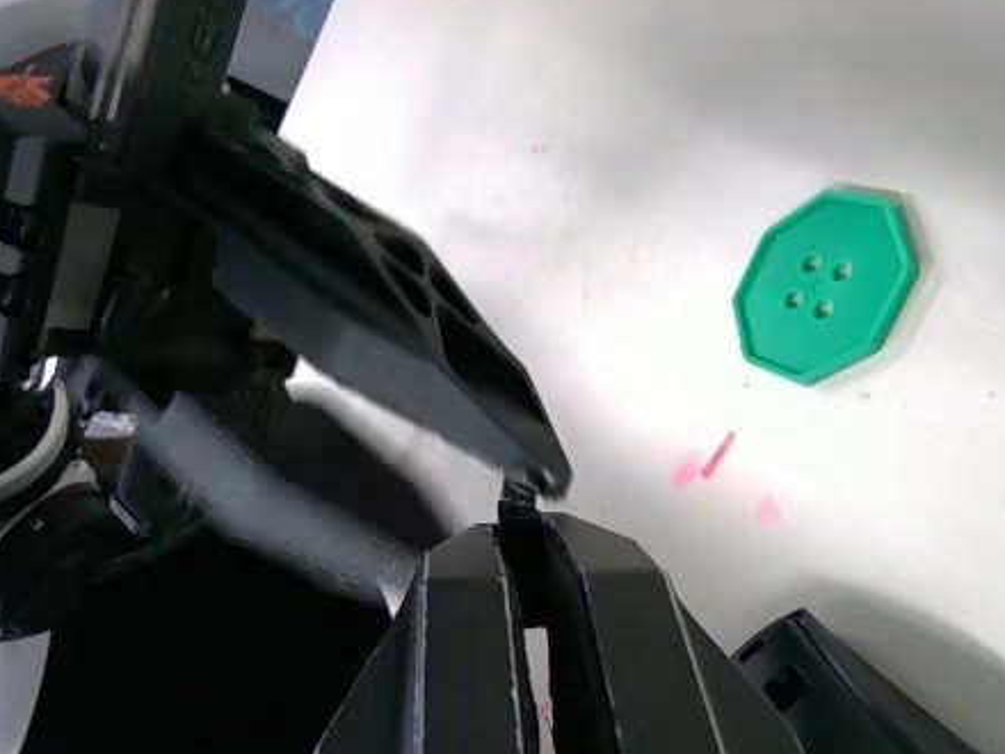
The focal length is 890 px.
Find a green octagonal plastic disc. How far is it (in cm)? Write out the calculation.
Pixel: (825, 282)
Edges: (781, 376), (873, 190)
Apparent size = √((873 - 781)² + (376 - 190)²) = 208 px
Real size ≈ 4.7 cm
Depth = focal length × real size / apparent size = 890 × 4.7 / 208 = 20.1 cm
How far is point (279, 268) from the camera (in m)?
0.13
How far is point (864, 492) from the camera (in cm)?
19.4
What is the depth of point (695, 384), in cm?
24.2
